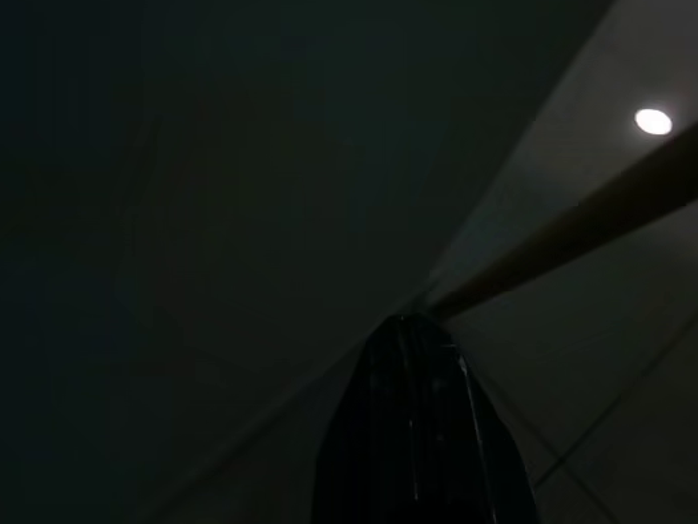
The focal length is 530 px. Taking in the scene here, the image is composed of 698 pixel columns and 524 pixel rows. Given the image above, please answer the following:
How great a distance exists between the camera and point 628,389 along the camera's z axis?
2.333 feet

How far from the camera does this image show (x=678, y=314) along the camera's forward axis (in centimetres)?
76.0

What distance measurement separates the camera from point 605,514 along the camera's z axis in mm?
640

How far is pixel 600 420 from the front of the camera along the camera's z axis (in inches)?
27.07

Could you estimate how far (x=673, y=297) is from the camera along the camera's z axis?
76.8 centimetres

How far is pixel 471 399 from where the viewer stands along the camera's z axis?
76 mm

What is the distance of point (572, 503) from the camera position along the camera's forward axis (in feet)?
2.099

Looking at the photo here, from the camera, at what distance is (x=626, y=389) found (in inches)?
27.98
